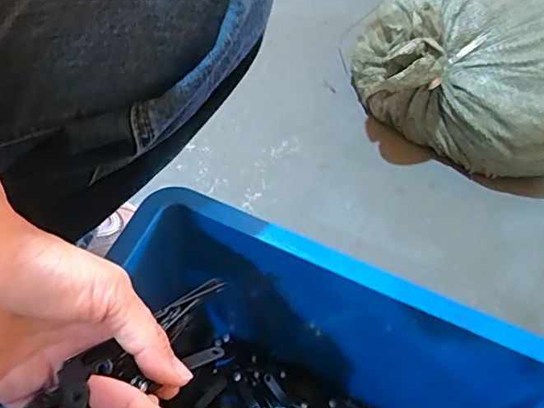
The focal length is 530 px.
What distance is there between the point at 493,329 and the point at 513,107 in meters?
0.360

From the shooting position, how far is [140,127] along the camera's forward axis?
0.881 feet

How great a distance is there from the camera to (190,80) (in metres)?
0.268

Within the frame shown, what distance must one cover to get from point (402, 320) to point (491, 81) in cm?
37.4

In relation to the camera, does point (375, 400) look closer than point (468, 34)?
Yes

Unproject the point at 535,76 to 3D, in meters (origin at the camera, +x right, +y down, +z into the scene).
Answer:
(0.298, -0.146, 0.617)

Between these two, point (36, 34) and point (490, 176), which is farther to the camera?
point (490, 176)

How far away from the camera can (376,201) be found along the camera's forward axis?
0.657m

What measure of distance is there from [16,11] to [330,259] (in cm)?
23.0

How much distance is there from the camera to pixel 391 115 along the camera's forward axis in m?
0.686

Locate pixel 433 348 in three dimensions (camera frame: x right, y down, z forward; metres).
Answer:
(0.112, 0.100, 0.381)

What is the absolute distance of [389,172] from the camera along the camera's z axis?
0.667 m

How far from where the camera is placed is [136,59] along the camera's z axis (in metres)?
0.259

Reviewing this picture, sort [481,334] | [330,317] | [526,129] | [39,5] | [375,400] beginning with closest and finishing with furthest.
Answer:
[39,5]
[481,334]
[330,317]
[375,400]
[526,129]

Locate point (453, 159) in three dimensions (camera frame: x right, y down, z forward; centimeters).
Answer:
(22.4, -5.5, 66.9)

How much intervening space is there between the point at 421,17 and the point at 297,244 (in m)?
0.381

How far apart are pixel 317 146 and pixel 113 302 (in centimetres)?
48.9

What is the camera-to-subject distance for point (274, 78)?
73.3cm

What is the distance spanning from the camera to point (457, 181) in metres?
0.672

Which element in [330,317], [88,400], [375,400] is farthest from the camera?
[375,400]

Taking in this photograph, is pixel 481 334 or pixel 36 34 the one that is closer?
pixel 36 34

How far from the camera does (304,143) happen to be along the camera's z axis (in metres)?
0.676

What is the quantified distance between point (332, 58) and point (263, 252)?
1.640 feet
